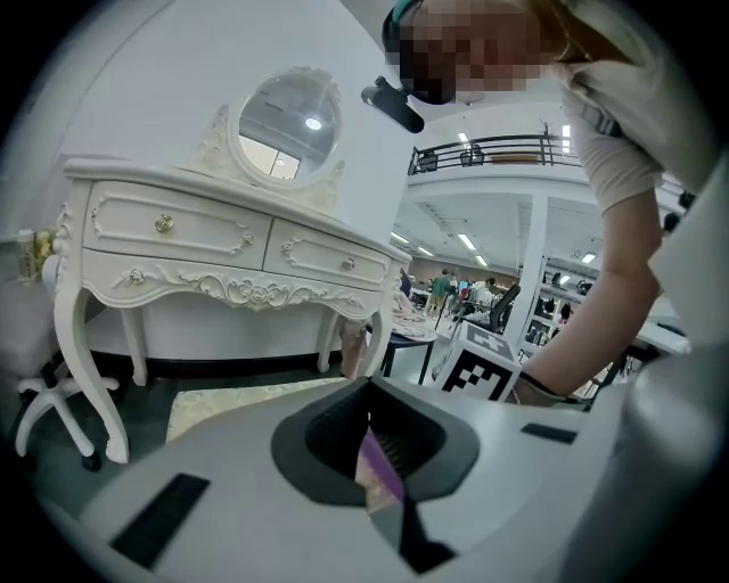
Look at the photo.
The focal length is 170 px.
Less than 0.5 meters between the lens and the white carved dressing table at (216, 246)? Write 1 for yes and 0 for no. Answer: 1
